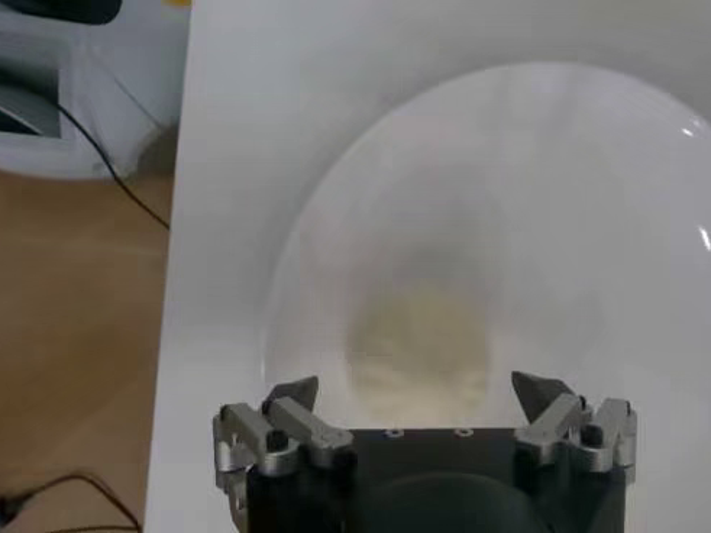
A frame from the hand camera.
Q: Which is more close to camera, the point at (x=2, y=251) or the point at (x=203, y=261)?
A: the point at (x=203, y=261)
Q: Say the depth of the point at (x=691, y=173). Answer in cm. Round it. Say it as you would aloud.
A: twenty-six centimetres
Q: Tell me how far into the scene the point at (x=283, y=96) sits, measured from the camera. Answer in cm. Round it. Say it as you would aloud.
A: twenty-six centimetres
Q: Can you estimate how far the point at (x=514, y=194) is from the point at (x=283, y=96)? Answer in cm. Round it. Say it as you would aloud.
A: fourteen centimetres
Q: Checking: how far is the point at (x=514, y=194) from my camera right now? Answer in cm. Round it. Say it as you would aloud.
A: twenty-six centimetres
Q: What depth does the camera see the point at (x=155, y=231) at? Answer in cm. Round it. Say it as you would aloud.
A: ninety-nine centimetres
